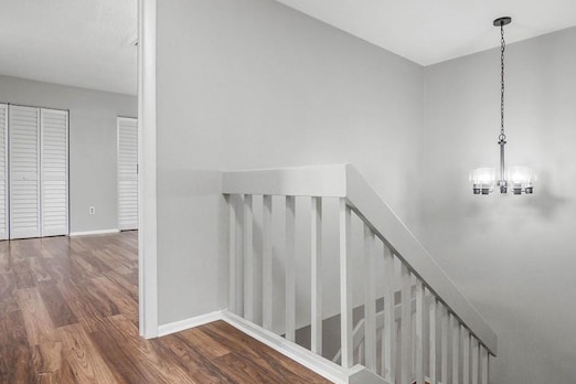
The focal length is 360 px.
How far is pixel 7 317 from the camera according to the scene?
6.78ft

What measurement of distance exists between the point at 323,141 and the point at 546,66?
1.97 m

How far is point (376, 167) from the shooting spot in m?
3.13

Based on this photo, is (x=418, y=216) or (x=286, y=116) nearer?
(x=286, y=116)

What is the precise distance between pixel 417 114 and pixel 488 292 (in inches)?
72.5

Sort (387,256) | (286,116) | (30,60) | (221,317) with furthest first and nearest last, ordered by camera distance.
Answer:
(30,60) → (286,116) → (221,317) → (387,256)

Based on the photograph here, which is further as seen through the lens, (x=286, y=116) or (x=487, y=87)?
(x=487, y=87)

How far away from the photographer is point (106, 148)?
18.9 ft

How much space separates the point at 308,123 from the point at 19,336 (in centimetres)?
201

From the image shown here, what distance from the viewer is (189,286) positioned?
1902 millimetres

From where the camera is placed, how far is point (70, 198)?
5476mm

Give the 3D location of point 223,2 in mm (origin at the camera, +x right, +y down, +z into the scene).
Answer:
(-373, -1107, 2075)

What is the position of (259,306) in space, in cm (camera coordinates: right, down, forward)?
(-17, 71, 223)

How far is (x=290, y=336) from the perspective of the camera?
1.63 metres

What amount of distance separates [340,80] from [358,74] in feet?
0.82

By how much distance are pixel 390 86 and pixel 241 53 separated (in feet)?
5.41

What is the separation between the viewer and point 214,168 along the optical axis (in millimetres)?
2015

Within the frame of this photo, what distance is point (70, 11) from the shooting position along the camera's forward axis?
298 cm

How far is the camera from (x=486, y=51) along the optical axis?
10.3 ft

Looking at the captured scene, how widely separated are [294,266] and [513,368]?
262 cm

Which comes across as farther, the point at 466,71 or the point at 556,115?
the point at 466,71

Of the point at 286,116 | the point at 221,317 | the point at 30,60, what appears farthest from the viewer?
the point at 30,60

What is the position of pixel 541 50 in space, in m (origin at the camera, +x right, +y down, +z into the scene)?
(2.10, -1.18, 2.81)
